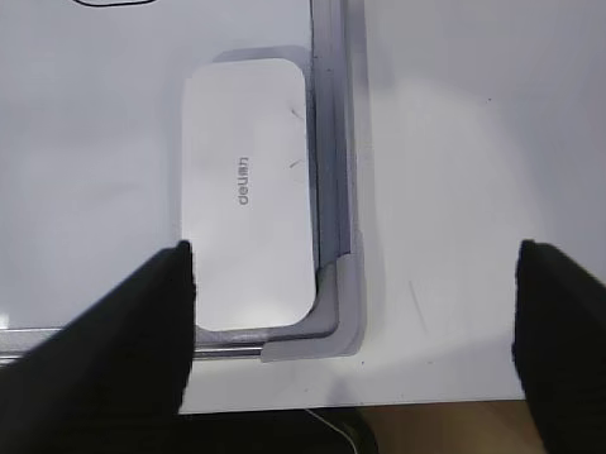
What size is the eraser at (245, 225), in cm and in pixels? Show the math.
Actual size ≈ 13.3 cm
Endpoints: (238, 61), (250, 328)
Apparent size = √((250 - 238)² + (328 - 61)²) = 267 px
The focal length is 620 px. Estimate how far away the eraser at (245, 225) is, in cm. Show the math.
Distance from the camera = focal length × actual size / apparent size = 620 × 13.3 / 267 = 30.9 cm
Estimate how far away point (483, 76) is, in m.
0.345
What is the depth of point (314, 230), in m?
0.301
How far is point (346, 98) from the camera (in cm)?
33.9
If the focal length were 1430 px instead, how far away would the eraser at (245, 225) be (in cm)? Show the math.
Distance from the camera = focal length × actual size / apparent size = 1430 × 13.3 / 267 = 71.2 cm
